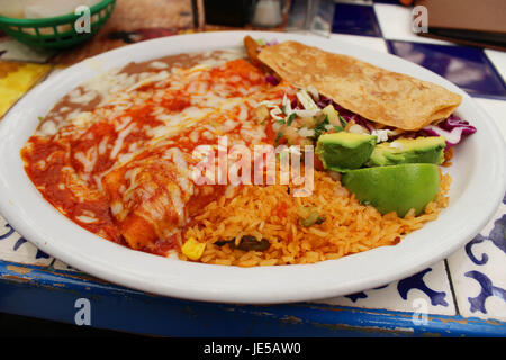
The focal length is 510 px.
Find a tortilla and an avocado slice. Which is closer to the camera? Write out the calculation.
Tortilla: pixel (362, 87), depth: about 32.6 cm
Avocado slice: pixel (395, 187), depth: about 25.4 cm
Compare the depths: 25.4 < 32.6
Closer to the camera: avocado slice
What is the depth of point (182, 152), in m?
0.266
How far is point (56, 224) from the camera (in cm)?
23.7
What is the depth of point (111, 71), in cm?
34.9
